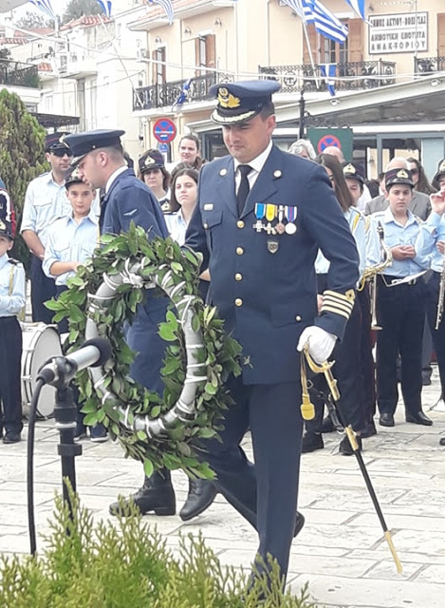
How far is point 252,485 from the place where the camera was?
5.18 metres

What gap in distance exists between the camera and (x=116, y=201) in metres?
6.58

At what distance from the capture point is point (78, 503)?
13.0 feet

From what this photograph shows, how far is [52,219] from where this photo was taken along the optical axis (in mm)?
10398

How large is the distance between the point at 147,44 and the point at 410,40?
13420mm

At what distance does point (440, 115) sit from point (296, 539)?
1667 cm

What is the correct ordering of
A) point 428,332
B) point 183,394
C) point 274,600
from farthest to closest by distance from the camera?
point 428,332 > point 183,394 > point 274,600

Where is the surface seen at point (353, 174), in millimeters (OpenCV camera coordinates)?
(959, -949, 9367)

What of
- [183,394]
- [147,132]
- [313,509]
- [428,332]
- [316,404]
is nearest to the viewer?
[183,394]

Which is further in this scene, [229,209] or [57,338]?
[57,338]

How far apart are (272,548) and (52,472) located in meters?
3.24

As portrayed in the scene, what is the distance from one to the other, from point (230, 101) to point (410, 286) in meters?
4.65

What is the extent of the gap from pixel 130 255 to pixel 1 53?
117 ft

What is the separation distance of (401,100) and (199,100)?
2750cm

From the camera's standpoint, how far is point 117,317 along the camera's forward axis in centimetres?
524

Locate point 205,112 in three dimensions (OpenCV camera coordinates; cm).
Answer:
(-66, -736, 4925)

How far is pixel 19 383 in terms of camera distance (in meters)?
9.35

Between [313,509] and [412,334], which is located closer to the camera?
[313,509]

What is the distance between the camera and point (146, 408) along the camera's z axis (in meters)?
5.12

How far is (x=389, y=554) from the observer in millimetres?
5836

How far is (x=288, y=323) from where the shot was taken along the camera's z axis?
4973 mm

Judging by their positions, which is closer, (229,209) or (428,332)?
(229,209)

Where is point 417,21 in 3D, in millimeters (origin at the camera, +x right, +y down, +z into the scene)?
(6925, -10050, 45531)
